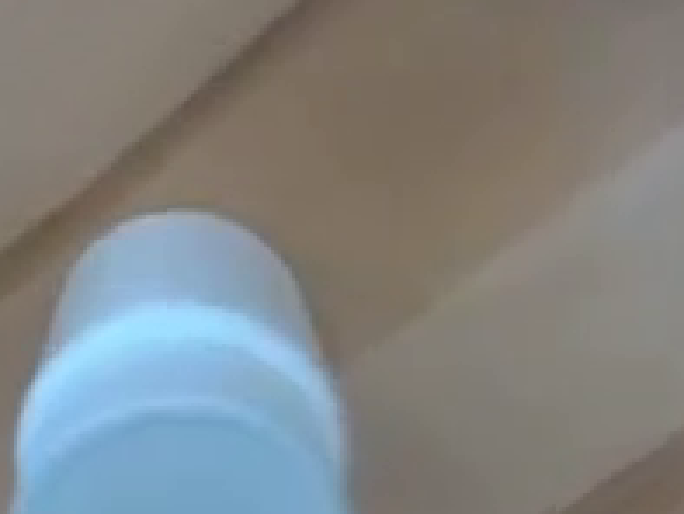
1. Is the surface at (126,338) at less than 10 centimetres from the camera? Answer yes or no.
No.
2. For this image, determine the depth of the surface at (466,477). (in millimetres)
196 millimetres.
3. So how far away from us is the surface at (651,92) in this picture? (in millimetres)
184 millimetres.
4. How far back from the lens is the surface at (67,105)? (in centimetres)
17.4 centimetres.
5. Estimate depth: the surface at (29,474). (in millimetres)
113 millimetres.
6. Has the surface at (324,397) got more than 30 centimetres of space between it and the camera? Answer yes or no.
No.
